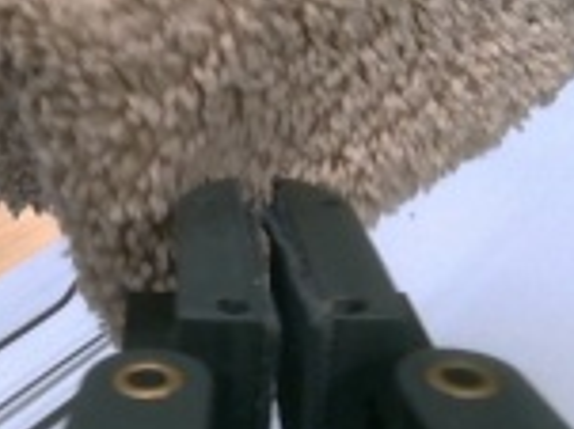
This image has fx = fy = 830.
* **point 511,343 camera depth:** 41.4 cm
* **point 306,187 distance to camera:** 11.6 cm
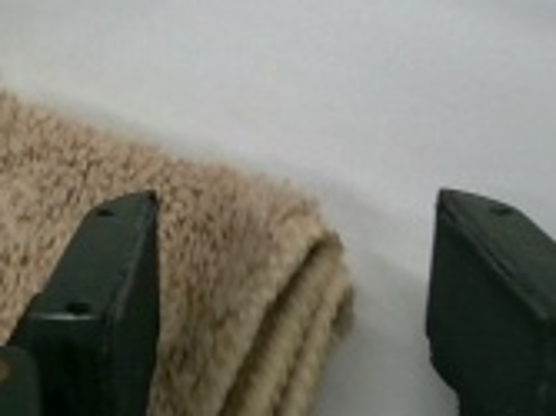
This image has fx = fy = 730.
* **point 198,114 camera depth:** 15.5 cm
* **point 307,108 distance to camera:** 14.9 cm
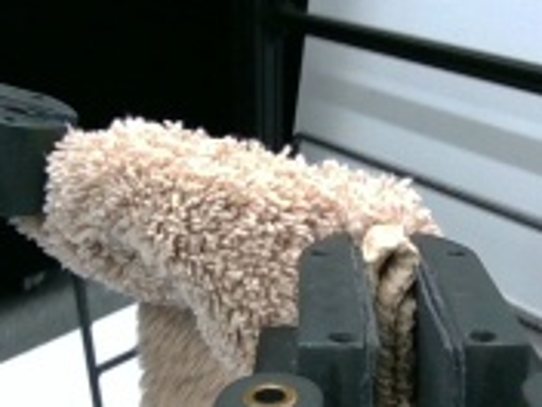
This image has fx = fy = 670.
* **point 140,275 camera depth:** 16.4 cm
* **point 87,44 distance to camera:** 144.3 cm
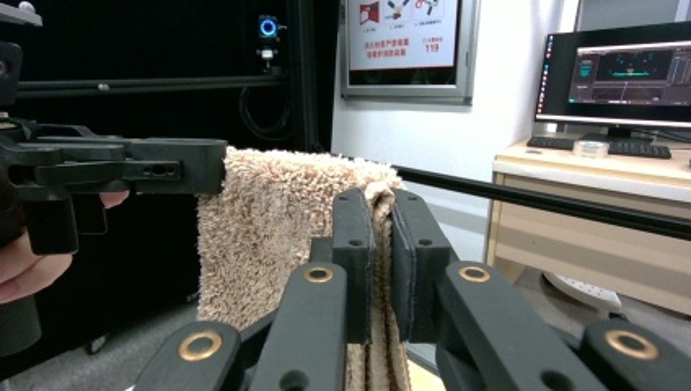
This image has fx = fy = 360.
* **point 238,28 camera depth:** 135.3 cm
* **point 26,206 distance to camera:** 14.7 cm
